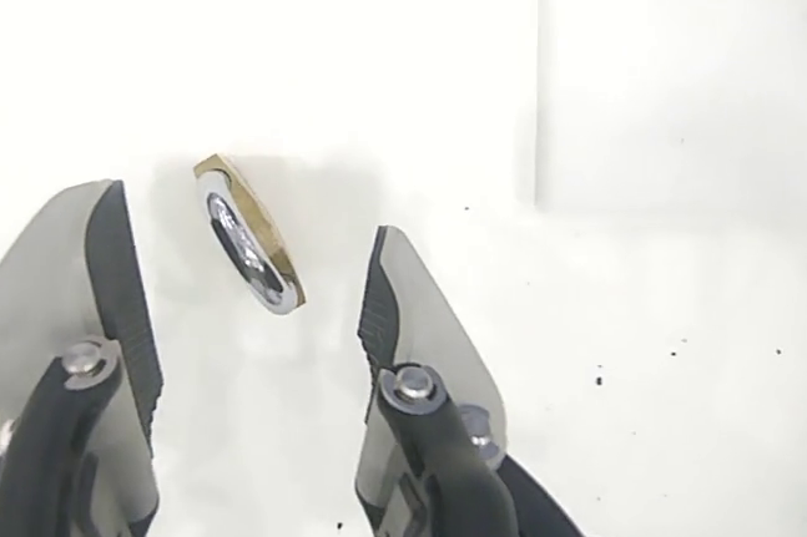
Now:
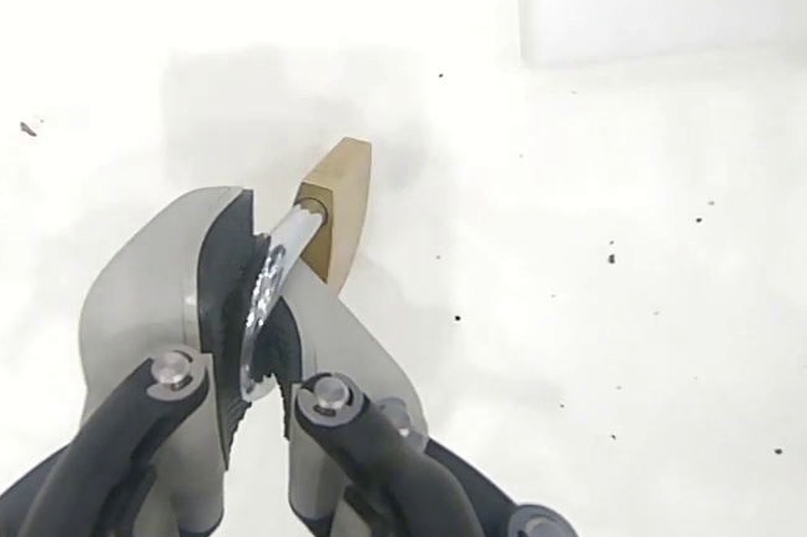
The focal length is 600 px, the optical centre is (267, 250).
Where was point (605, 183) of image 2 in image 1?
[593, 314]
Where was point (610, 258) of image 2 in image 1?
[597, 380]
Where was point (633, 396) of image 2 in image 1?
[606, 508]
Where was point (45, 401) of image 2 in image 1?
hidden
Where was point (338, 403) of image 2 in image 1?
moved
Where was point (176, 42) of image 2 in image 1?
[243, 152]
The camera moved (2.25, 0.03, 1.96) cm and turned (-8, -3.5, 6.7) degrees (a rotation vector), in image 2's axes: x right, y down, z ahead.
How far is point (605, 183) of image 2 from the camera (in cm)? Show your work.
Match in image 1: (593, 314)
Lens distortion: small
With the camera's turn undone = (593, 314) rotated by (8, 3.5, -6.7) degrees = (642, 189)
Parallax in x = 642 - 605 = 37 px
Pixels from centre = 642 - 267 = 375 px
Depth = (focal length * move right - pixels from centre * move ahead) / parallax = (600 * 2.25 - 375 * 1.96) / 37 = (1350 - 735) / 37 = 615 / 37 = 16.6 cm
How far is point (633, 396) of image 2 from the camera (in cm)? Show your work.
Match in image 1: (606, 508)
Lens distortion: too large to triangulate
Depth: about 18.1 cm
